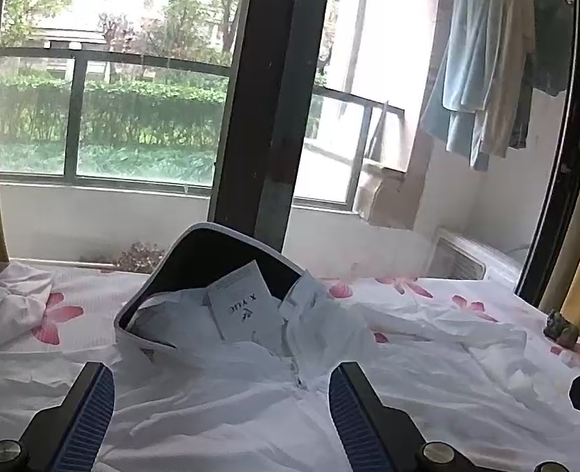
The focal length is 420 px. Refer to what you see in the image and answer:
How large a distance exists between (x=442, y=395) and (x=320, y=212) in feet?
5.73

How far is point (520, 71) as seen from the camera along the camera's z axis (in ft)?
4.16

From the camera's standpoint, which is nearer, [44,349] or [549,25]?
[44,349]

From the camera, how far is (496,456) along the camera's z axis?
0.30 meters

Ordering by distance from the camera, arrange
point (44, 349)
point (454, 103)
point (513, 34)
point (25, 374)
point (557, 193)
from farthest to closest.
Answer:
point (454, 103) > point (513, 34) > point (557, 193) > point (44, 349) > point (25, 374)

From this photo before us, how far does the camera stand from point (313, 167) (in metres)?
2.13

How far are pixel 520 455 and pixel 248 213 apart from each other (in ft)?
1.51

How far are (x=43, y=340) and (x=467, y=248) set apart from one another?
211.3cm

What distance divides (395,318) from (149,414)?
35.8 cm

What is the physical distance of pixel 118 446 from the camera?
24.4 cm

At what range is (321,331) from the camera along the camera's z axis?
1.430 ft

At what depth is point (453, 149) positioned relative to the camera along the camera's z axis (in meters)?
1.50

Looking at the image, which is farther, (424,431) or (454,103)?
(454,103)

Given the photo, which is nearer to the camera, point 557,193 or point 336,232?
point 557,193

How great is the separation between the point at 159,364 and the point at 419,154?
201.6 cm

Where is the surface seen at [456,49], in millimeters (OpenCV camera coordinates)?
(676, -725, 1469)

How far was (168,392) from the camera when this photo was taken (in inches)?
12.21

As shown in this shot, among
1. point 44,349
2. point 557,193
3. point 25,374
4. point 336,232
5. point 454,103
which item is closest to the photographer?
point 25,374

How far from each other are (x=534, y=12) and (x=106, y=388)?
169.5cm

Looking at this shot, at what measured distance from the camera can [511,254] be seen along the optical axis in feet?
6.60

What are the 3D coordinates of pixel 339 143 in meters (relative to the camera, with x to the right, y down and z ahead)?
(0.255, -0.464, 2.112)

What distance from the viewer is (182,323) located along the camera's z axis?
374 mm

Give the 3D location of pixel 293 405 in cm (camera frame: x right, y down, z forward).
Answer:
(0.6, 14.1, 33.7)
